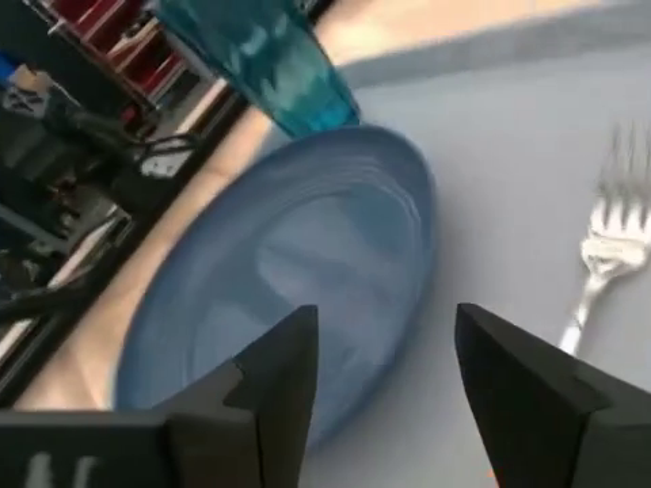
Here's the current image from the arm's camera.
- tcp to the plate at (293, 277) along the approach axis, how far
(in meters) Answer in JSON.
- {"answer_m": 0.176}
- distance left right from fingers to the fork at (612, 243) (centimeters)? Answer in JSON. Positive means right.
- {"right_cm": 10.1}
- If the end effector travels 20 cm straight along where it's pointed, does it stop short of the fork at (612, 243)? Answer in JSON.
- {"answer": false}
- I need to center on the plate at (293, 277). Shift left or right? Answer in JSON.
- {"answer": "left"}
